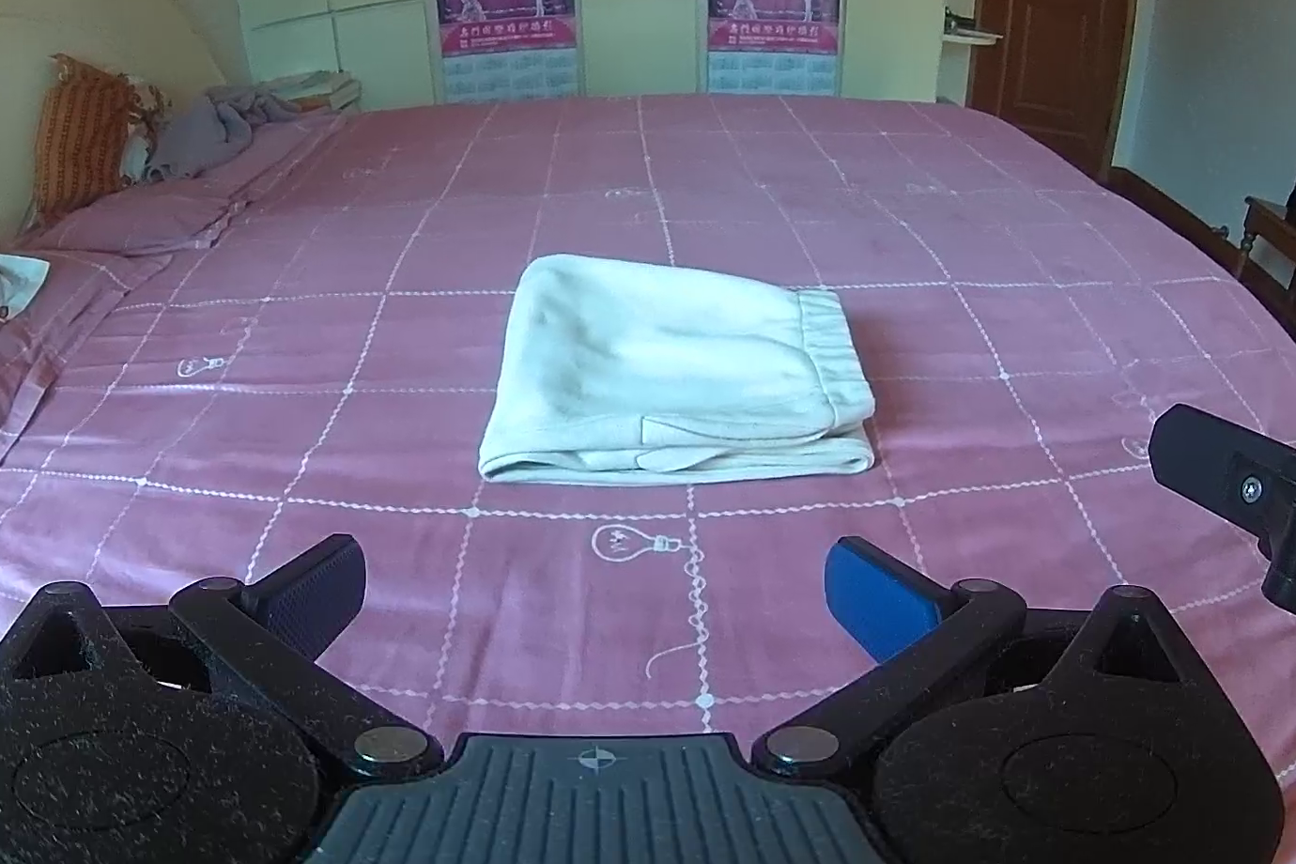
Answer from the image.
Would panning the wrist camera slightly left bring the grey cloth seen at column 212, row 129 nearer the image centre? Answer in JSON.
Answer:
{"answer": "yes"}
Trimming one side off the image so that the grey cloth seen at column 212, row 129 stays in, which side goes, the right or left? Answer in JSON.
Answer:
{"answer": "right"}
